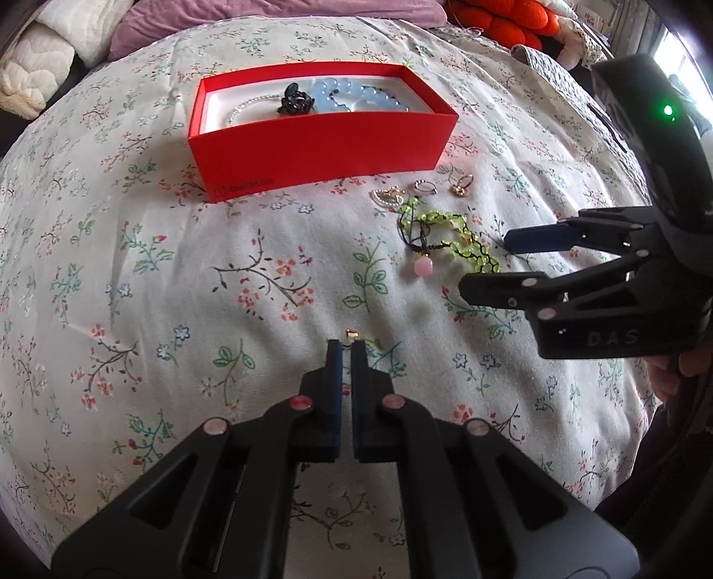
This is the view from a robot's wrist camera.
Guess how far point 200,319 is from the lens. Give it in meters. Roughly 0.128 meters from the viewpoint.
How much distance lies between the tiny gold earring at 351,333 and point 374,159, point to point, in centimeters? Best guess: 12.2 centimeters.
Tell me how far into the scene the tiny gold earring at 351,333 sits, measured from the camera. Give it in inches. Approximately 5.5 inches.
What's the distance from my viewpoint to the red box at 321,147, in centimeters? Roughly 15.8 centimeters from the viewpoint.
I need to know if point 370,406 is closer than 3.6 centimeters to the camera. No
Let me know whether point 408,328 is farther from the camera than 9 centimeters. Yes
